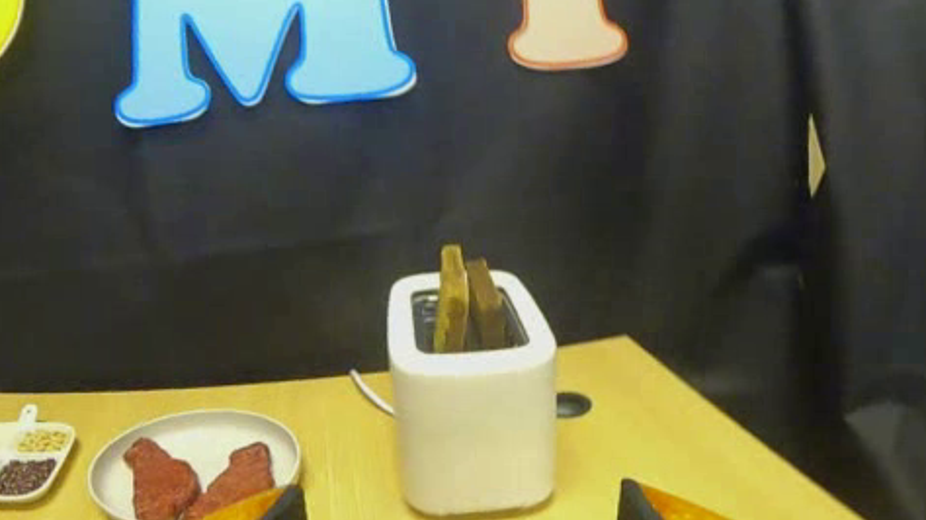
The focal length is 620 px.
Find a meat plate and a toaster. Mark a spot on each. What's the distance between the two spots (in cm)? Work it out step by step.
Meat plate: pixel (192, 474), depth: about 50.2 cm
Toaster: pixel (471, 417), depth: about 43.5 cm
Offset in the image plane: about 27.7 cm
Depth offset = 50.2 - 43.5 = 6.7 cm
Total distance = sqrt(offset in the image plane^2 + depth offset^2) = sqrt(27.7^2 + 6.7^2) = 28.5 cm
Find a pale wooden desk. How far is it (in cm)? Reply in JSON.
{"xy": [766, 460], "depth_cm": 47.6}
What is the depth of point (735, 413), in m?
0.91
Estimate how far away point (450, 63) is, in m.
0.75
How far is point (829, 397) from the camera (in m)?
0.80
